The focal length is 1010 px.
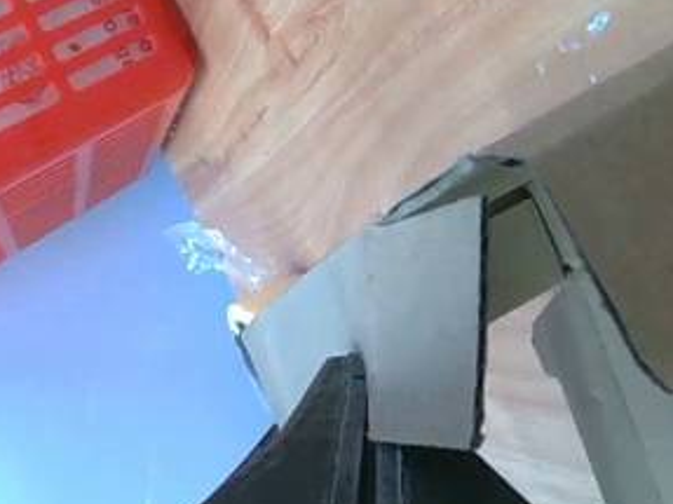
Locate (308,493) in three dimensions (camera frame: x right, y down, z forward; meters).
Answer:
(-0.003, 0.022, 0.093)

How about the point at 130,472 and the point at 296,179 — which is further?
the point at 130,472

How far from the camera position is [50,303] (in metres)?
0.717

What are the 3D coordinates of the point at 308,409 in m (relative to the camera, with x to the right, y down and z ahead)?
(-0.003, 0.019, 0.122)

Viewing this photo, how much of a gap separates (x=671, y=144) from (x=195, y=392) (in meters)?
0.673

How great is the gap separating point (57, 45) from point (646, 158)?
404 mm

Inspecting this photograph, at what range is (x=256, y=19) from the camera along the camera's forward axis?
0.381m

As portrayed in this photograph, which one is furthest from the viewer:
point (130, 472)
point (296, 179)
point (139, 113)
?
point (130, 472)

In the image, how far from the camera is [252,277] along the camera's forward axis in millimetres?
621

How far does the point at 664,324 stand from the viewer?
8.5cm

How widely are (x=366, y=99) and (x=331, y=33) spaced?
0.024 m

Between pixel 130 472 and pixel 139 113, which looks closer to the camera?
pixel 139 113

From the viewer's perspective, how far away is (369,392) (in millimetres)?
124

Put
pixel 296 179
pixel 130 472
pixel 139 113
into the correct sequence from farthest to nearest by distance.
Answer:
pixel 130 472 > pixel 139 113 > pixel 296 179

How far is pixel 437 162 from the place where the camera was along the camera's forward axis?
292 mm

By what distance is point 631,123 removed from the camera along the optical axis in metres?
0.087

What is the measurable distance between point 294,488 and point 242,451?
26.14 inches

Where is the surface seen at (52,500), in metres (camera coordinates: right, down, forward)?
(-0.198, 0.174, 0.707)

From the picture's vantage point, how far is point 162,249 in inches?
29.09

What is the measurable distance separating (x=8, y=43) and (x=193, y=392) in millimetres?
352

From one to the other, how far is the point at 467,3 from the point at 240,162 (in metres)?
0.284

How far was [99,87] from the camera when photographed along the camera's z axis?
0.453m
